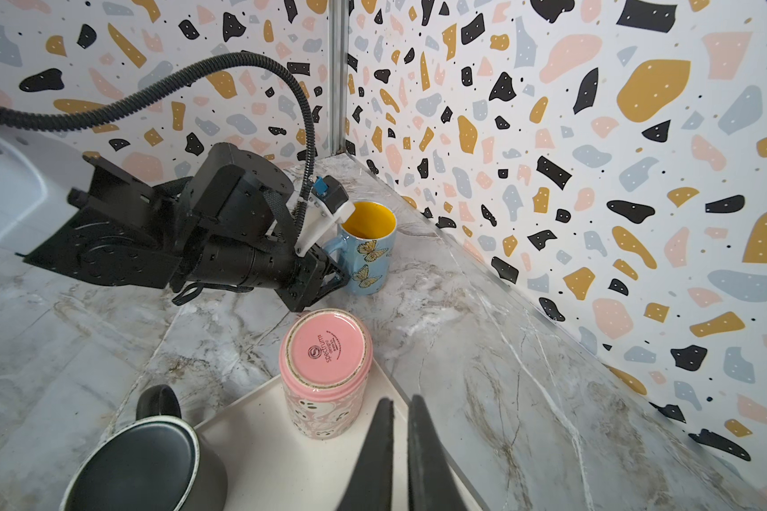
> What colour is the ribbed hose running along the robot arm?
The ribbed hose is black.
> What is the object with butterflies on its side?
It is a mug.
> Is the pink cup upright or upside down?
The pink cup is upside down, with its base facing up.
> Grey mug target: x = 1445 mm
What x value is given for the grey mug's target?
The x value given for the grey mug's target is 1445 mm.
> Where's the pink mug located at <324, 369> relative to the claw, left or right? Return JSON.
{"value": "left"}
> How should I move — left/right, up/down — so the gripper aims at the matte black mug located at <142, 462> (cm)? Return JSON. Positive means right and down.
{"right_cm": -19.0, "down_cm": 15.0}
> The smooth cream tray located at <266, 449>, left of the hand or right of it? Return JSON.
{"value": "left"}
